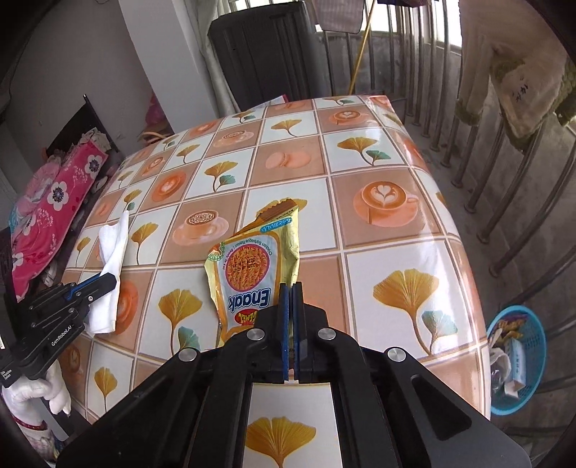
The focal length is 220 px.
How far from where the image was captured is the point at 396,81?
1208 mm

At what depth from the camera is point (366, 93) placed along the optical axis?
4.239 ft

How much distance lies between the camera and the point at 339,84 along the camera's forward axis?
1.339 metres

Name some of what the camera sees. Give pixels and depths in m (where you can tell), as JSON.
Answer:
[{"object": "blue plastic basket", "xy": [518, 360]}, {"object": "tissue", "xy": [113, 248]}, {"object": "yellow Enaak snack wrapper", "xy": [252, 266], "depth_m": 0.149}]

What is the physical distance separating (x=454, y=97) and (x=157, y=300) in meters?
1.216

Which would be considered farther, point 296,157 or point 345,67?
point 345,67

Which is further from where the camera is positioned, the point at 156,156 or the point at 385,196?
the point at 156,156

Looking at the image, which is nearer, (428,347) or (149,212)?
(428,347)

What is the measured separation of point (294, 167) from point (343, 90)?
154.7cm

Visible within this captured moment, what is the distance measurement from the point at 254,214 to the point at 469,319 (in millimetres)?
226

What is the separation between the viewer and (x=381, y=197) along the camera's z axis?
211 mm

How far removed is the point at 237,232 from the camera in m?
0.220

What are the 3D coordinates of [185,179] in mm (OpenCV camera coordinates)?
(-172, -89, 308)

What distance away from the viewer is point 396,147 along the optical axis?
10.18 inches

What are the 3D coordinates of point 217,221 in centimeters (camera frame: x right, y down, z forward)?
(-8.5, -1.6, 23.5)

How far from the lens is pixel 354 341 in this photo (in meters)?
0.073

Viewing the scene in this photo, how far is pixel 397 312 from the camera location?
0.143 meters

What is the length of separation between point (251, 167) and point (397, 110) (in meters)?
1.249
